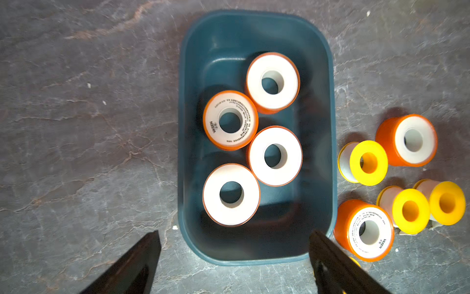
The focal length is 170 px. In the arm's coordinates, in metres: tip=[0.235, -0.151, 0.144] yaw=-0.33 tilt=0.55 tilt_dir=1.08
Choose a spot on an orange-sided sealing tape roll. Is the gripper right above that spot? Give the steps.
Orange-sided sealing tape roll: at (369, 244)
Spot straight below the gripper: (223, 192)
Gap right in the picture: about 0.199 m
Gap up in the picture: about -0.066 m
Picture right, in the arm's axes = (cos(yaw), sin(yaw)) = (cos(-0.33), sin(-0.33)) = (0.946, -0.324)
Picture up, in the arm's axes = (-sin(yaw), cos(yaw)) = (0.324, 0.946)
Move = gap right * picture right + gap up * picture up = 0.199 * (0.946, -0.324) + (-0.066) * (0.324, 0.946) = (0.167, -0.127) m
Target = tip + move = (0.235, -0.151) + (0.167, -0.127) = (0.402, -0.278) m
Distance to move = sqrt(0.167^2 + (-0.127)^2) = 0.210 m
Lined up (within 0.02 m)? 0.210 >= 0.02, so no
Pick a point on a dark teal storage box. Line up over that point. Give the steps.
Dark teal storage box: at (230, 36)
Spot straight below the gripper: (223, 192)
Gap right in the picture: about 0.007 m
Gap up in the picture: about 0.181 m
Picture right, in the arm's axes = (cos(yaw), sin(yaw)) = (cos(-0.33), sin(-0.33)) = (0.946, -0.324)
Picture up, in the arm's axes = (-sin(yaw), cos(yaw)) = (0.324, 0.946)
Move = gap right * picture right + gap up * picture up = 0.007 * (0.946, -0.324) + 0.181 * (0.324, 0.946) = (0.065, 0.169) m
Target = tip + move = (0.235, -0.151) + (0.065, 0.169) = (0.300, 0.018) m
Distance to move = sqrt(0.065^2 + 0.169^2) = 0.181 m
Lined up to begin with (within 0.02 m)? 0.181 >= 0.02, so no
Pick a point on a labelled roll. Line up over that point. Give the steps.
Labelled roll: at (407, 136)
Spot straight below the gripper: (223, 192)
Gap right in the picture: about 0.282 m
Gap up in the picture: about 0.074 m
Picture right, in the arm's axes = (cos(yaw), sin(yaw)) = (cos(-0.33), sin(-0.33)) = (0.946, -0.324)
Picture up, in the arm's axes = (-sin(yaw), cos(yaw)) = (0.324, 0.946)
Move = gap right * picture right + gap up * picture up = 0.282 * (0.946, -0.324) + 0.074 * (0.324, 0.946) = (0.291, -0.021) m
Target = tip + move = (0.235, -0.151) + (0.291, -0.021) = (0.526, -0.172) m
Distance to move = sqrt(0.291^2 + (-0.021)^2) = 0.292 m
Lined up to begin with (within 0.02 m)? 0.292 >= 0.02, so no
